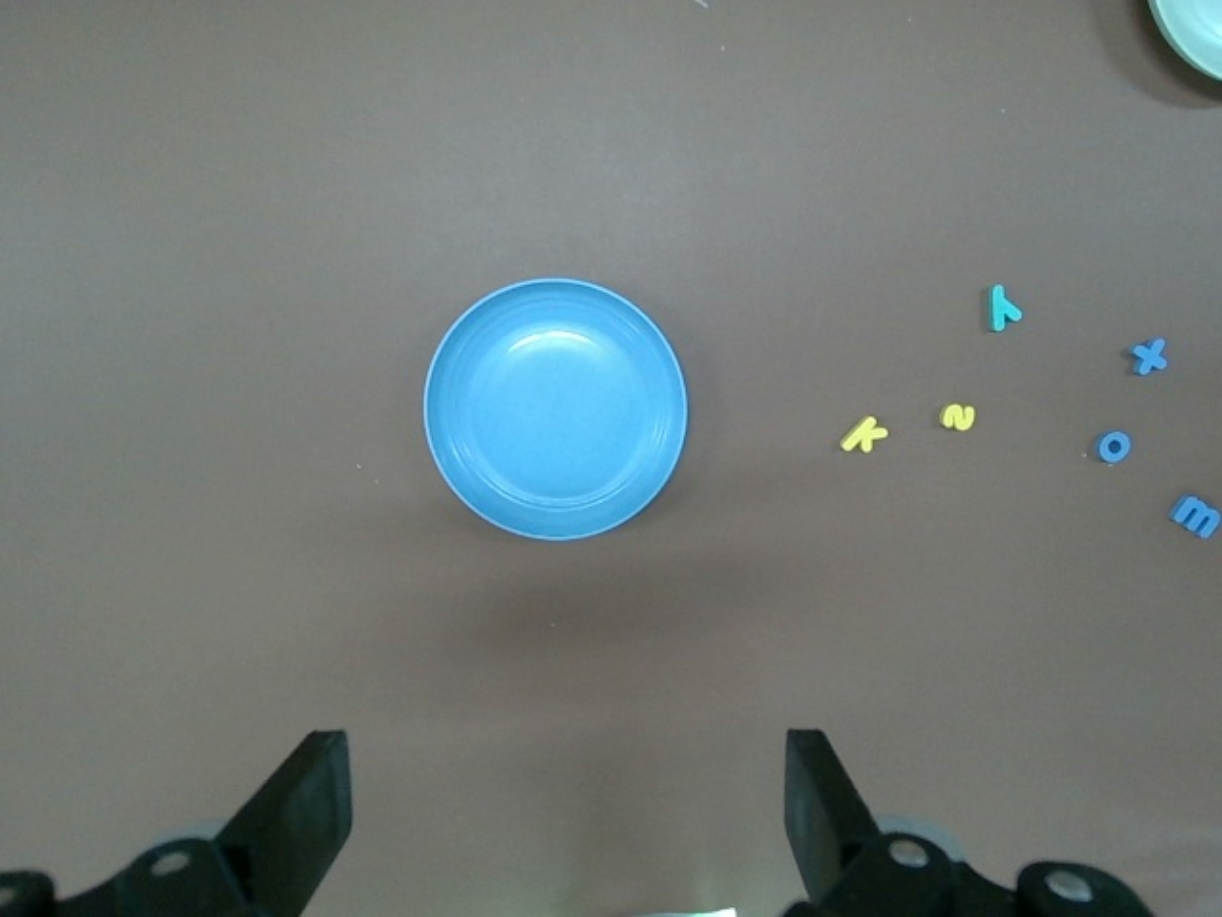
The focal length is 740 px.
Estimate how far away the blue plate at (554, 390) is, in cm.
55.6
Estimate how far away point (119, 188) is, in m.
0.541
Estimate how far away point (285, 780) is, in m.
0.127
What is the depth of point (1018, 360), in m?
0.582
